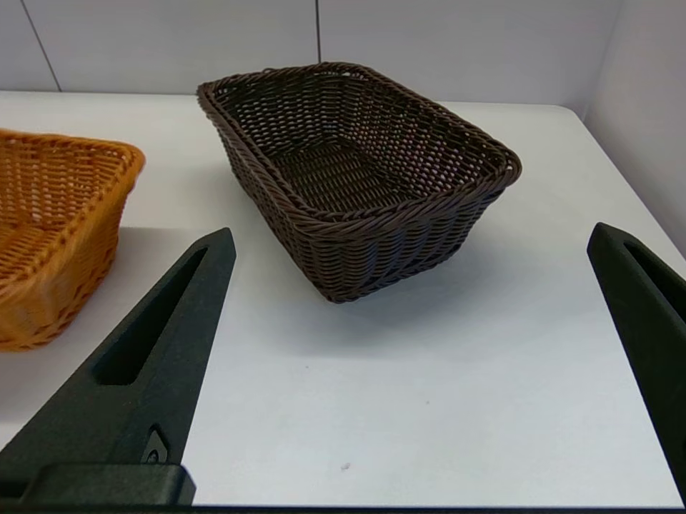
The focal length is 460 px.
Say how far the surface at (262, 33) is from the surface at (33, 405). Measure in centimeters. 54.6
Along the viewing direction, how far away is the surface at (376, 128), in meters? 0.508
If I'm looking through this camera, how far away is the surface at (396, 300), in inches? 14.3
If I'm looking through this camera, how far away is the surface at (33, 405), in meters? 0.299
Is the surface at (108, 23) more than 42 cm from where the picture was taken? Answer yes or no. yes
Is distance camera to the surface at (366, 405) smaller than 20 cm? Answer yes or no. no
